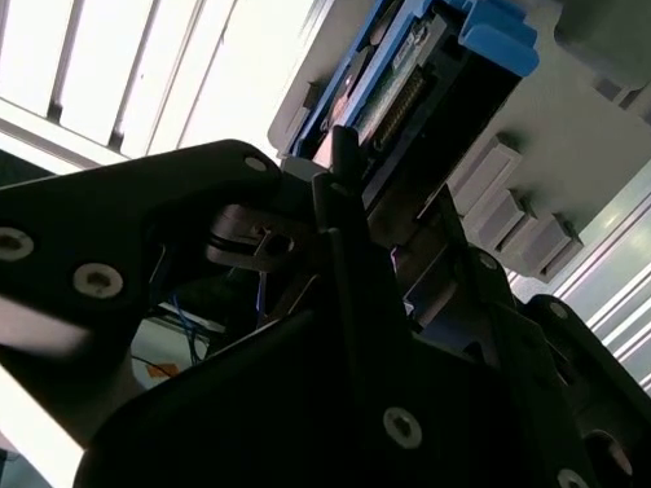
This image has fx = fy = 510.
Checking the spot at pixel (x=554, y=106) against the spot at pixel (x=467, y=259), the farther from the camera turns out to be the spot at pixel (x=554, y=106).
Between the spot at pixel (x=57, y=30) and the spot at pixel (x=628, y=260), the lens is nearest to the spot at pixel (x=57, y=30).
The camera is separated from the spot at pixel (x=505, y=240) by 0.31 m.
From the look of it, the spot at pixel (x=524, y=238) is 0.32 m from the camera.
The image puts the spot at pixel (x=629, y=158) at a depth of 0.30 m.
